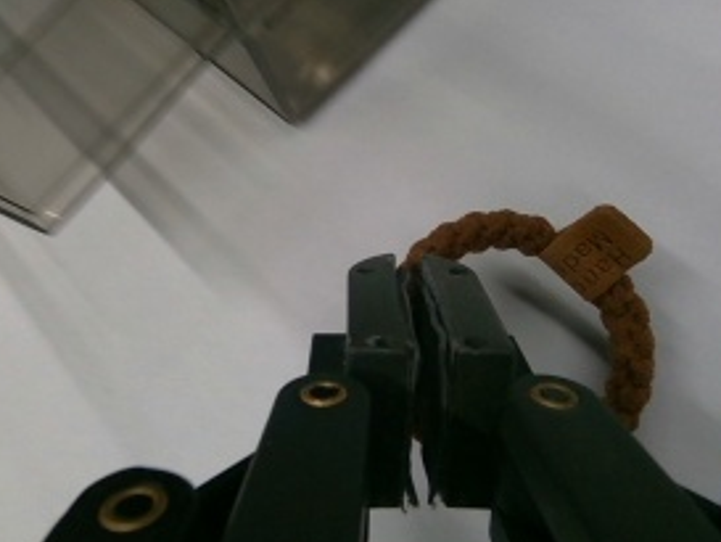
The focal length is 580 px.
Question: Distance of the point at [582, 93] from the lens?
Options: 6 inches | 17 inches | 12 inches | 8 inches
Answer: 6 inches

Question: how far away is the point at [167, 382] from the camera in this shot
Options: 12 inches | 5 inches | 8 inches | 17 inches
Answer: 5 inches

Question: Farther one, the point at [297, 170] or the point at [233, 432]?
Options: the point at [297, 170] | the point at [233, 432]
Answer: the point at [297, 170]

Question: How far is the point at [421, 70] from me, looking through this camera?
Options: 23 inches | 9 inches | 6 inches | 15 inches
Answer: 6 inches

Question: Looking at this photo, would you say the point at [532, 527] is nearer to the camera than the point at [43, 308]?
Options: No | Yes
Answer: Yes

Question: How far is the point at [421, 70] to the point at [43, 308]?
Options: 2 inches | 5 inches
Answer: 5 inches

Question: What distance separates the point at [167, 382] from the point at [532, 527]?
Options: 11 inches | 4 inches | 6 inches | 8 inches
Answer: 4 inches

